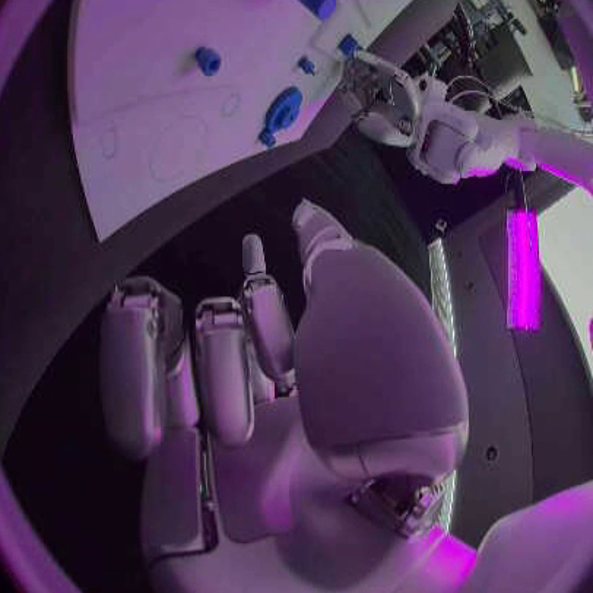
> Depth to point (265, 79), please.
0.154 m
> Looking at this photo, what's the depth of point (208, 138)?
0.166 m
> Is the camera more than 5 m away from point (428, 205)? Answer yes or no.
no
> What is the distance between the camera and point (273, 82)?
0.167 m
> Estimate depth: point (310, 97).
0.254 m
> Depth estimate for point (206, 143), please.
0.172 m
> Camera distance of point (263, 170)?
0.395 m
